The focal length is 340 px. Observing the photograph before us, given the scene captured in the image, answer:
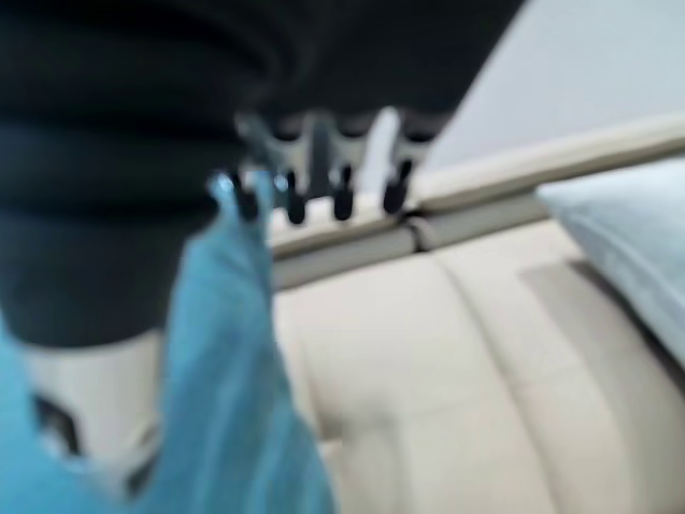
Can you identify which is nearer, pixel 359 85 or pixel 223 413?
pixel 359 85

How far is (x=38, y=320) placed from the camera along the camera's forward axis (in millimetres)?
58

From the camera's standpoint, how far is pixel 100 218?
52 millimetres

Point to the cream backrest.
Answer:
[514, 170]

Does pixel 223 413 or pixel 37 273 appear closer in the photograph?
pixel 37 273

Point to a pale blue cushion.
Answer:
(631, 245)

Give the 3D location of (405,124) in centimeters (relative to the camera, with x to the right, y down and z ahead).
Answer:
(1.7, -3.6, 9.5)

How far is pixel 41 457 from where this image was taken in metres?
0.078

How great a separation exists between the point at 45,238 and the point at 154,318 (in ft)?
0.077

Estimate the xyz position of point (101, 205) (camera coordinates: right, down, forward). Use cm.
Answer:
(-3.7, -0.8, 5.1)

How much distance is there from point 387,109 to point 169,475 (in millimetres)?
110

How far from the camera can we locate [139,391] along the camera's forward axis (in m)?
0.075

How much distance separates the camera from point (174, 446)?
0.294 feet

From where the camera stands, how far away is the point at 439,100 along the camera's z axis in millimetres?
84

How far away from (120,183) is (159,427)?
6.4 centimetres

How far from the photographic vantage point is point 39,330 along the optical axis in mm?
59

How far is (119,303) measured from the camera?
0.061 meters

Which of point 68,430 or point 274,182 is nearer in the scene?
point 68,430

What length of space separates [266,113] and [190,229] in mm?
44

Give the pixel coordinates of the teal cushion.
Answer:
[224,376]
